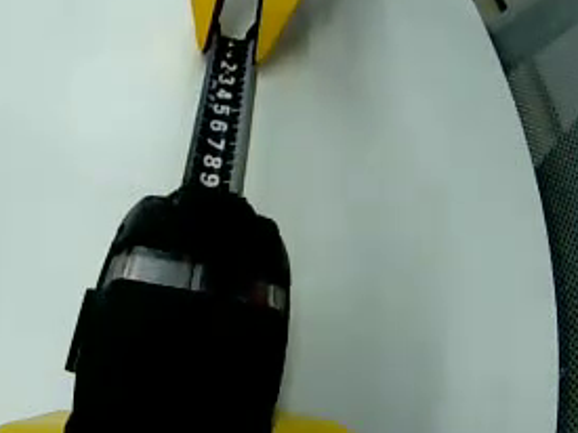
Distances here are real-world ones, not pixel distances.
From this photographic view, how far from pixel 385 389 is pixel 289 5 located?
19.4 centimetres

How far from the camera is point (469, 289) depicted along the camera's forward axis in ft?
0.704

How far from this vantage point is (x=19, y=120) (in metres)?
0.187

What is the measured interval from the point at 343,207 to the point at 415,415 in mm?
103

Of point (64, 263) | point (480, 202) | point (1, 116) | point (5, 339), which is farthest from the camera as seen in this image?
point (480, 202)

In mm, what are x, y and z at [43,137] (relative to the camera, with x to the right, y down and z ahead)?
(-116, -38, 186)

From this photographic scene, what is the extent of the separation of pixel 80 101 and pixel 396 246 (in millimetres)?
172

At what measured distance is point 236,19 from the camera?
258 millimetres

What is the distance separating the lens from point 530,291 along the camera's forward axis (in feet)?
0.743

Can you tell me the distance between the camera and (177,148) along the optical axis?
8.02 inches

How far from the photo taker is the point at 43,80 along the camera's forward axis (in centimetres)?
20.0

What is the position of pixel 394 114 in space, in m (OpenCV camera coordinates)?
(0.064, -0.058, 0.254)

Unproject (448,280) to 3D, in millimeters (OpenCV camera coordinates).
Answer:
(81, 32, 213)

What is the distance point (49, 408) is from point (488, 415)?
19.6cm

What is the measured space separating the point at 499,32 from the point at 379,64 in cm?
17.3

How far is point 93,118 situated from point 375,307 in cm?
16.1

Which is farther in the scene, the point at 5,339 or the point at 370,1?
the point at 370,1

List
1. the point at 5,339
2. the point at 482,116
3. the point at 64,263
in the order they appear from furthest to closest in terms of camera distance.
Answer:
the point at 482,116
the point at 64,263
the point at 5,339

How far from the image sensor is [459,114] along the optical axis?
273mm

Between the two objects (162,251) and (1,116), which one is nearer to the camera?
(162,251)

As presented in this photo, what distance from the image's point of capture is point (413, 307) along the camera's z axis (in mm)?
201

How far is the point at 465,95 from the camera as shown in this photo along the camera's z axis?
11.18 inches

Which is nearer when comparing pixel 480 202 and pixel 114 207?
pixel 114 207
